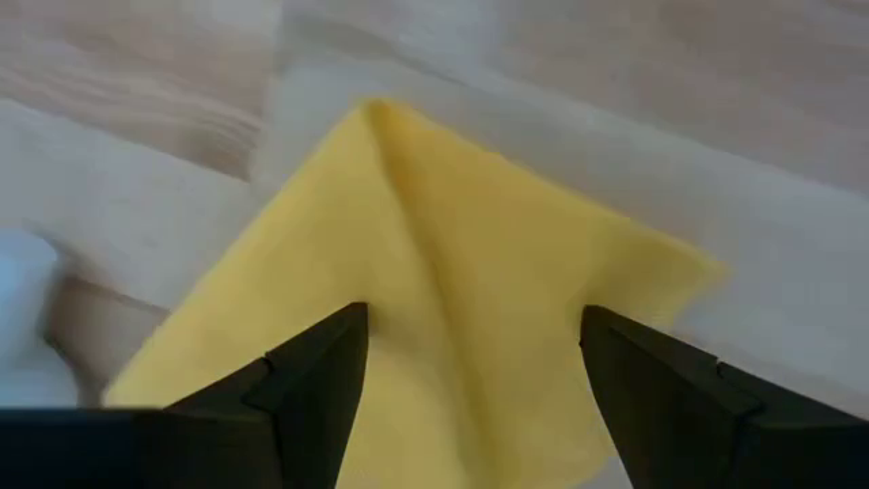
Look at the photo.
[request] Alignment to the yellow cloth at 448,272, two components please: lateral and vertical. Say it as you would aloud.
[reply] left: one centimetre, up: one centimetre
